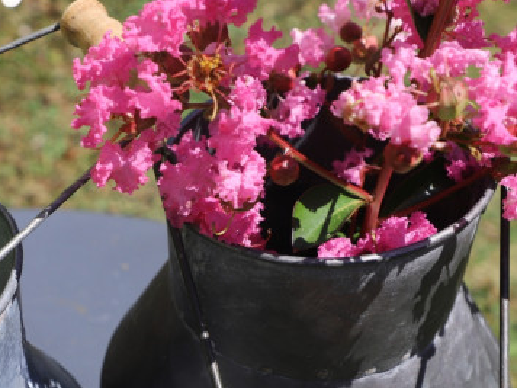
Estimate the camera's range to the metal bucket rim at (363, 259). Answer in a sentence.

The distance between the camera and the metal bucket rim at (363, 259) comes out to 0.576 m.

the depth at the spot at (211, 98)? Answer in a sentence.

The spot at (211, 98) is at a depth of 0.569 m.

how far is it the metal bucket rim at (363, 259) to the spot at (211, 98)
Answer in a sentence.

The direct distance between the metal bucket rim at (363, 259) and the spot at (211, 98) works out to 0.080 m.

Can you tell how far the spot at (369, 340) is from the camera? Answer in a sentence.

By my estimate, the spot at (369, 340) is 0.618 m from the camera.

How far from the spot at (369, 340) is the spot at (193, 127)? Answer in a sentence.

The 3D distance between the spot at (193, 127) and the spot at (369, 340) comes to 0.109 m.

